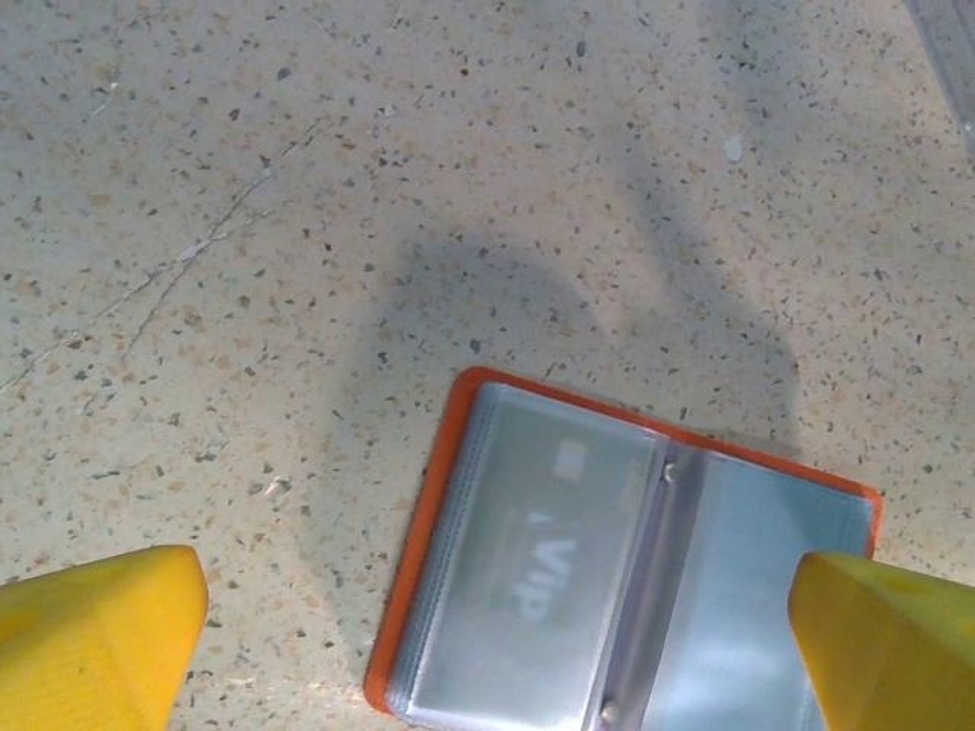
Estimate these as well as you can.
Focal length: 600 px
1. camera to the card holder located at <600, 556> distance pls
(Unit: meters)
0.177 m
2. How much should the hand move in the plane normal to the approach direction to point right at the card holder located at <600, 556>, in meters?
Right by 0.031 m, then down by 0.059 m
